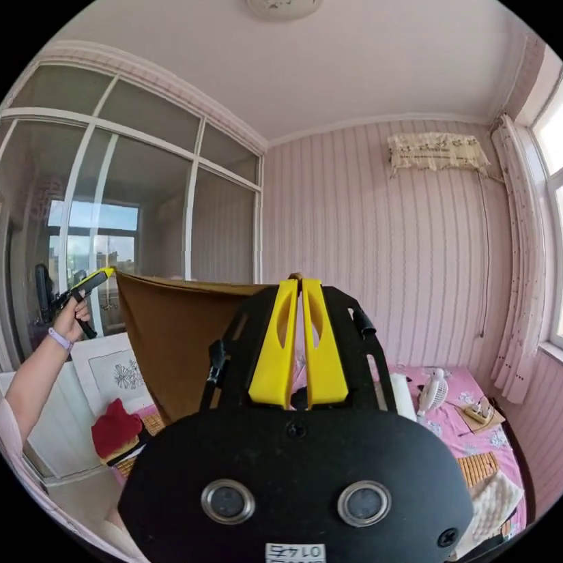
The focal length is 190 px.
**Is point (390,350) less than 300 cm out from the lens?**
Yes.

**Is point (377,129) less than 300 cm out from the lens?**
Yes.

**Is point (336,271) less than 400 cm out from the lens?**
Yes.

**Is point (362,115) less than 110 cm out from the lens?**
No.

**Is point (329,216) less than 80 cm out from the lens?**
No.

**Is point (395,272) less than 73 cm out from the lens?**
No.

